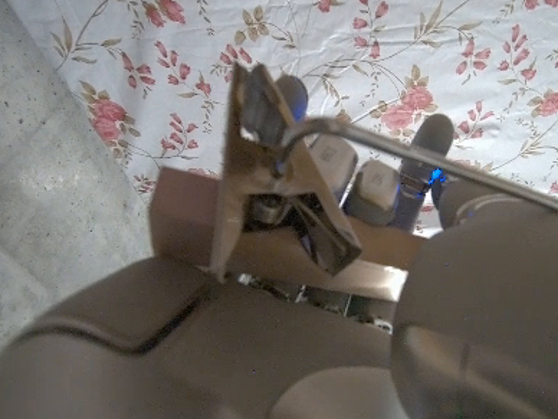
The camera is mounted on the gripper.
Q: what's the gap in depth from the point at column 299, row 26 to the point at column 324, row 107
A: 83 millimetres.
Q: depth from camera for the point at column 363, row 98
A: 583 millimetres.
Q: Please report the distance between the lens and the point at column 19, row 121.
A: 653 millimetres.
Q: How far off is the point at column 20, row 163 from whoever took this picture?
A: 651 millimetres.
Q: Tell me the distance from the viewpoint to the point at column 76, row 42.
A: 571 millimetres.
